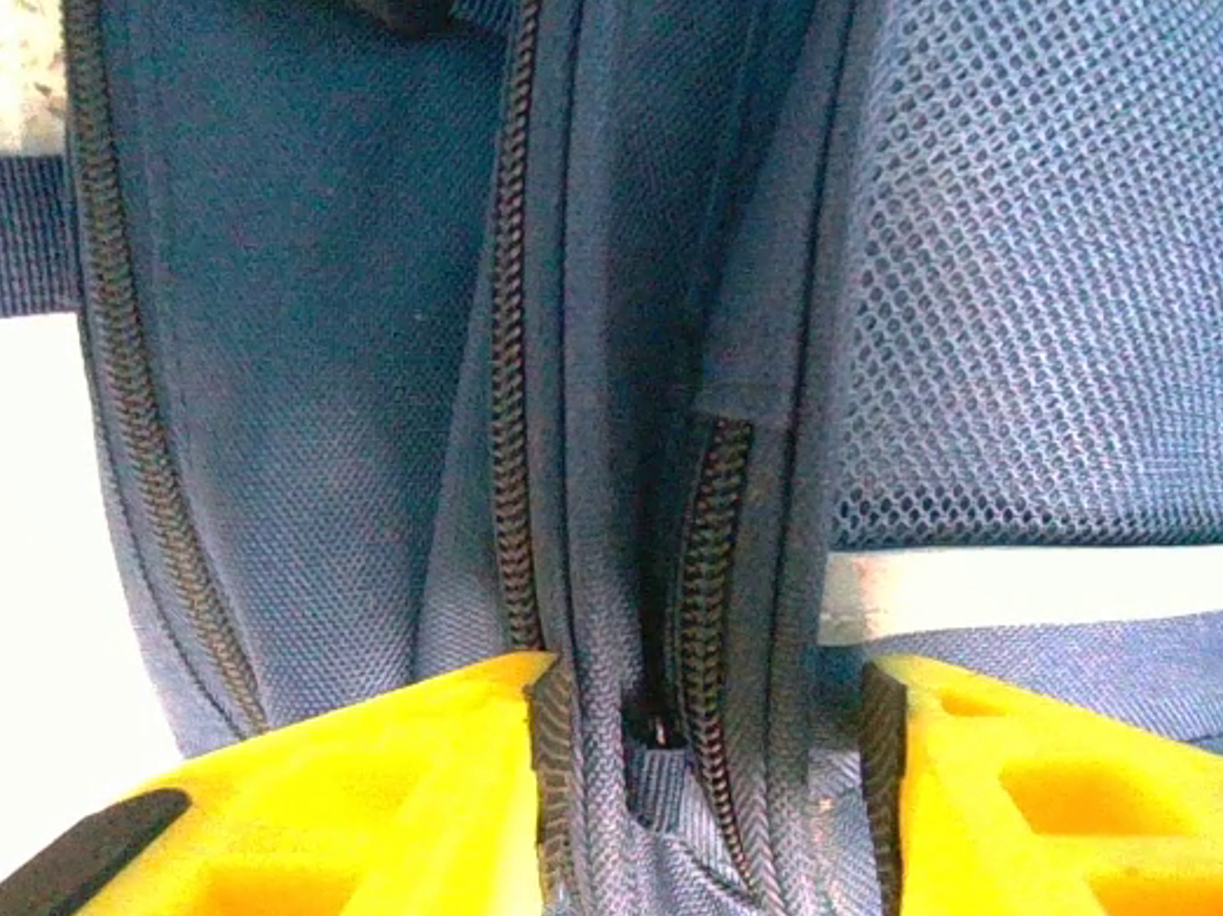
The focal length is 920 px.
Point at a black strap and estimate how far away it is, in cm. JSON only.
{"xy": [12, 226], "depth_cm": 13.7}
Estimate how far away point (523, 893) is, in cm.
7.3
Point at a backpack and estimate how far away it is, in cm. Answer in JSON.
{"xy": [720, 254], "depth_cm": 9.5}
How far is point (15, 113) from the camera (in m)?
0.137
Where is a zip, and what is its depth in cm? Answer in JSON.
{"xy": [711, 528], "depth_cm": 9.0}
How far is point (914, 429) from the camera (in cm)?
9.3
